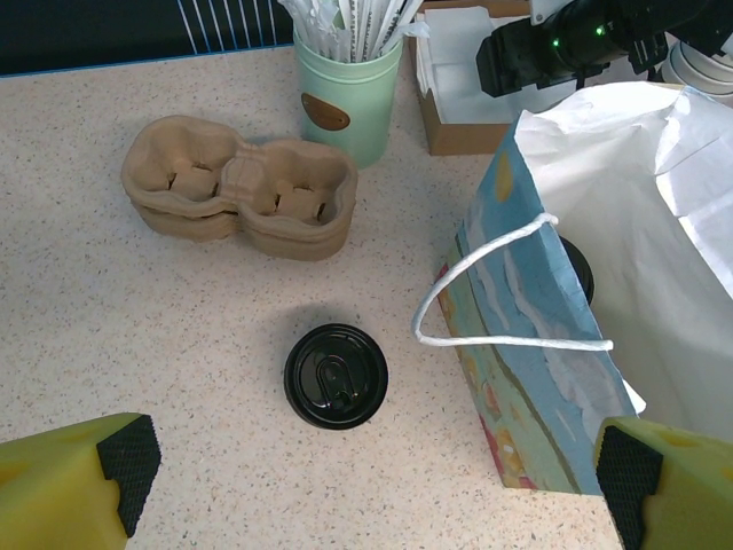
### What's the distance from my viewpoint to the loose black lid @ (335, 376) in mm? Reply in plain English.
I'd estimate 397 mm.

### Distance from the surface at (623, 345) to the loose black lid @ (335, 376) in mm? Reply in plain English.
Around 249 mm.

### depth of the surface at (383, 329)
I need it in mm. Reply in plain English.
Depth: 462 mm.

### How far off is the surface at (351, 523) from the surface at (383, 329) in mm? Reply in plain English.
approx 180 mm

